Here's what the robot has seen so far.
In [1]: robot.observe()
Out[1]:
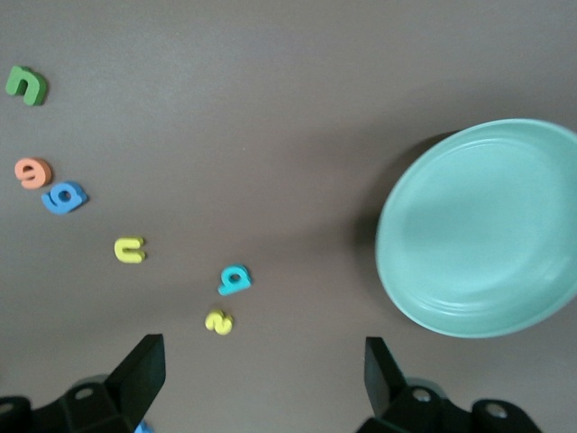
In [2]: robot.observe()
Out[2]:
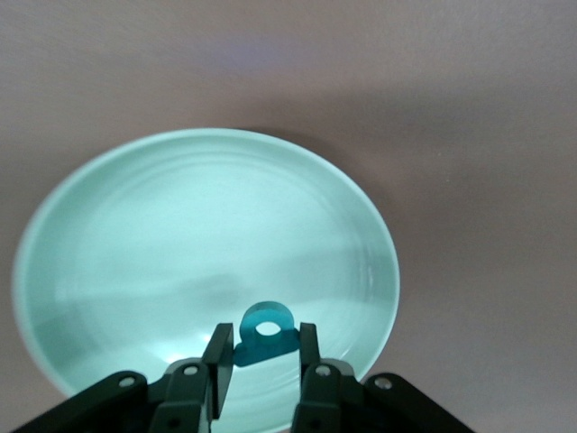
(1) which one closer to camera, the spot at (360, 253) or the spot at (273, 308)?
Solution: the spot at (273, 308)
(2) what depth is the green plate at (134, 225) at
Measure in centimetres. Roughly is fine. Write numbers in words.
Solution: eighteen centimetres
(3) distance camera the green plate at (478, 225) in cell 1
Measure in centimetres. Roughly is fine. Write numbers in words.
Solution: thirty-one centimetres
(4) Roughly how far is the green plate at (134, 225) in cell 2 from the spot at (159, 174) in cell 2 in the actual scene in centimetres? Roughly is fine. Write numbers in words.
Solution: three centimetres
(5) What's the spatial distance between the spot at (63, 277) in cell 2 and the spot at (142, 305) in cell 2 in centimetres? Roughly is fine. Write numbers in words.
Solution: four centimetres
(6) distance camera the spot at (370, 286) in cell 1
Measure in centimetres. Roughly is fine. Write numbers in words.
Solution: thirty-four centimetres
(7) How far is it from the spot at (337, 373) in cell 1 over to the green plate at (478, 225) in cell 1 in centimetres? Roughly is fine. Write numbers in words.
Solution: twenty-one centimetres
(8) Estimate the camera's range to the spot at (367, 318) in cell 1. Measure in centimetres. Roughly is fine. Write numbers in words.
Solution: thirty-five centimetres
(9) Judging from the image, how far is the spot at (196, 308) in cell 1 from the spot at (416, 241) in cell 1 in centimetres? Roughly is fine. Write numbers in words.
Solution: twenty-two centimetres
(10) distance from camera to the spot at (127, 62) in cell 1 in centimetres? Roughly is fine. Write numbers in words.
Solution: twenty-eight centimetres
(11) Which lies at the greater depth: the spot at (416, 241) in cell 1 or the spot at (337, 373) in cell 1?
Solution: the spot at (337, 373) in cell 1
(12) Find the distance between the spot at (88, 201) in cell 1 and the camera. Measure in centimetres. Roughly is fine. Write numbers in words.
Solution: thirty-one centimetres
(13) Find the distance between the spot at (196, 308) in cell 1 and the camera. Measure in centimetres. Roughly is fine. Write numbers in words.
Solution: thirty-five centimetres
